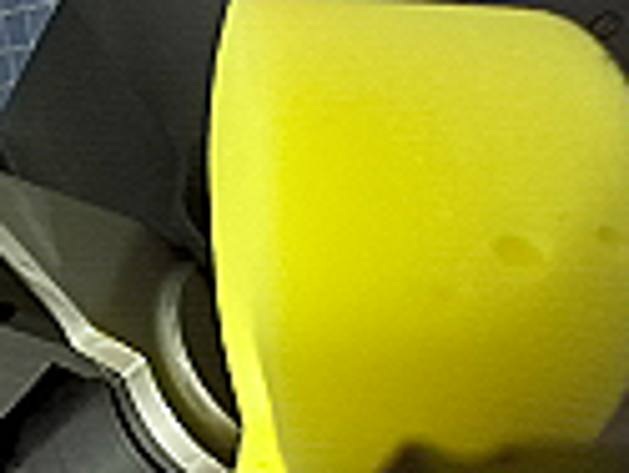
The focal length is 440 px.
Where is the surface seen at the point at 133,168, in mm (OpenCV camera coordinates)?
(-131, -49, 307)

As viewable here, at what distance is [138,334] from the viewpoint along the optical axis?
0.583ft

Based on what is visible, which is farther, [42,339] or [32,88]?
[32,88]

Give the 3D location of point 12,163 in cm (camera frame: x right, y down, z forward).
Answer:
(-28.7, -7.0, 39.3)

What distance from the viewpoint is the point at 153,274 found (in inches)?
8.03

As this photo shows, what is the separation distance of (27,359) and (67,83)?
0.261 metres

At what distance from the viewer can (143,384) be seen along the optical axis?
0.568 ft

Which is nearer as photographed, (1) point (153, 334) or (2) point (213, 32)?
(1) point (153, 334)

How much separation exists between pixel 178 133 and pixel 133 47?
63mm

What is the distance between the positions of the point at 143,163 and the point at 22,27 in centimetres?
54.6

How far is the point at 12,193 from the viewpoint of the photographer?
0.641 ft

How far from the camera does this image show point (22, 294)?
0.566 feet

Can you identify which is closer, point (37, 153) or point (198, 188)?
point (198, 188)

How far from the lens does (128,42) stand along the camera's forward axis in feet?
0.878

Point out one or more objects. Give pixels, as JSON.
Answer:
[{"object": "sponge", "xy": [430, 239]}]

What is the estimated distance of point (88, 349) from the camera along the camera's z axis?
0.560 feet

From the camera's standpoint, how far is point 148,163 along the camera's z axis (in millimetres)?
299

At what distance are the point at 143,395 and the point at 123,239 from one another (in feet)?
0.250
